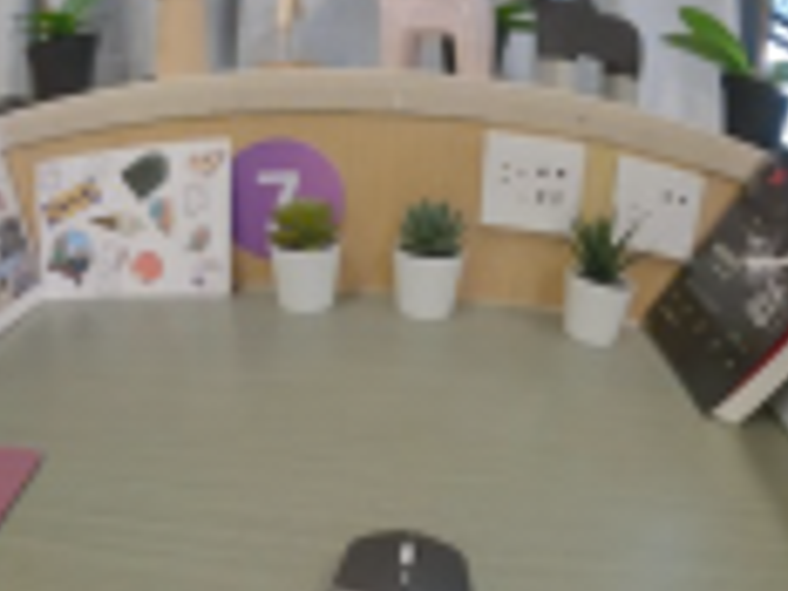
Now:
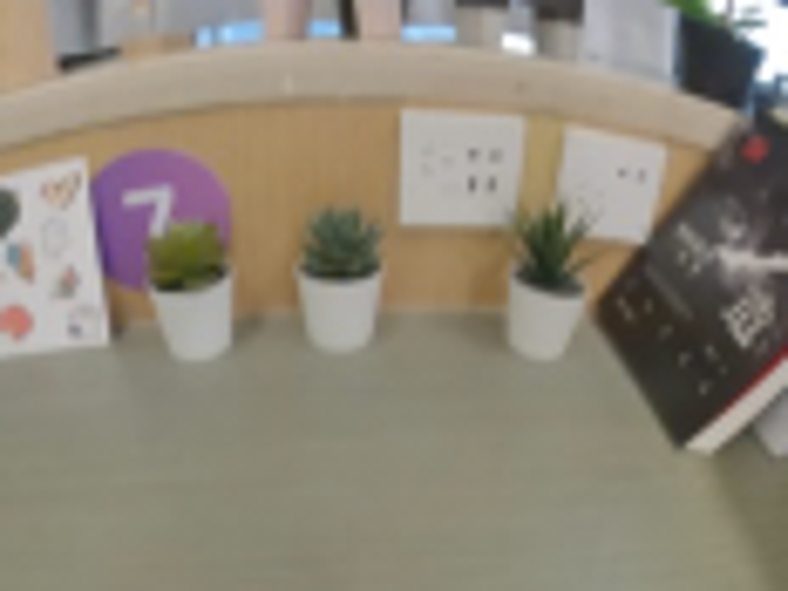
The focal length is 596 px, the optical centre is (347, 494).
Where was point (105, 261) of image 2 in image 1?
[234, 226]
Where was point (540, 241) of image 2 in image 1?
[593, 240]
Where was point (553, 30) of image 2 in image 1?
[616, 82]
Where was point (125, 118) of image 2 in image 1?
[267, 112]
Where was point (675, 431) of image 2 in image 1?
[704, 403]
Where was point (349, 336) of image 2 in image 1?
[433, 308]
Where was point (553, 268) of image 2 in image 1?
[604, 265]
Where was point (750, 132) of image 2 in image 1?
[775, 164]
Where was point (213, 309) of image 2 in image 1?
[321, 270]
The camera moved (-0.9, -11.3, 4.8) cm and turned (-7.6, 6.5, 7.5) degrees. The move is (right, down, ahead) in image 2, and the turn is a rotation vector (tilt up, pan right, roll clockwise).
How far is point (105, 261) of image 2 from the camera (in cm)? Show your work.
In image 1: (234, 226)
Lens distortion: too large to triangulate
Depth by eye ≈ 40.7 cm
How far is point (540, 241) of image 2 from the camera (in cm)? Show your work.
In image 1: (593, 240)
Lens distortion: too large to triangulate
Depth by eye ≈ 37.2 cm
